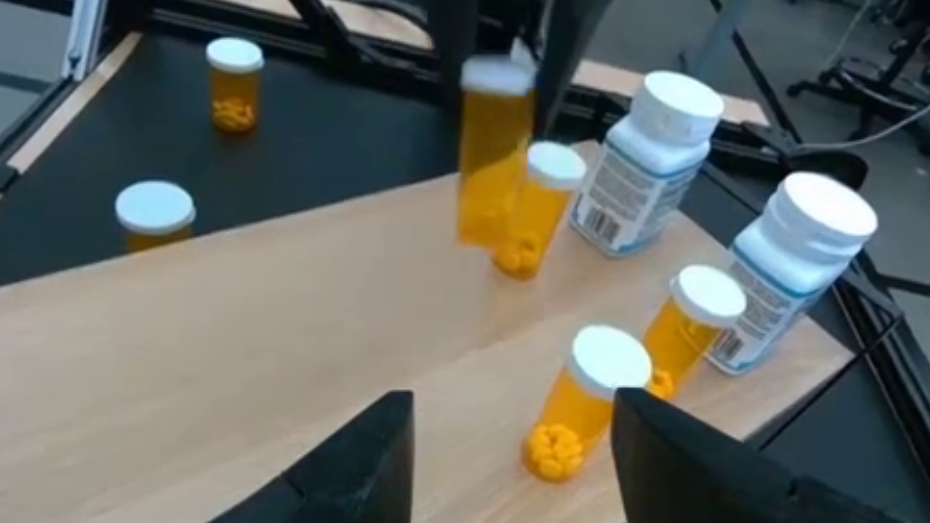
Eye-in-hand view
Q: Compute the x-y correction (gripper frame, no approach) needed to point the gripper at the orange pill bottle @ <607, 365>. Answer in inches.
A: right 1.5 inches; down 1.5 inches
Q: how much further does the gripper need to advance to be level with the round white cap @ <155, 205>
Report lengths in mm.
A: around 316 millimetres
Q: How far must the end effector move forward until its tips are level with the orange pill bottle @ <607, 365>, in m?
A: around 0.092 metres
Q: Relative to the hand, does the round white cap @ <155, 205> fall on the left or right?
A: left
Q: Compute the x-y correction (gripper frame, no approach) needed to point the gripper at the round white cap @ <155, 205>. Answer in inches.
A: left 7.6 inches; down 1.5 inches
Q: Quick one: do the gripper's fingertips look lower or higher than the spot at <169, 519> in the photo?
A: higher
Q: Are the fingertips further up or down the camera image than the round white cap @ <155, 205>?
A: down
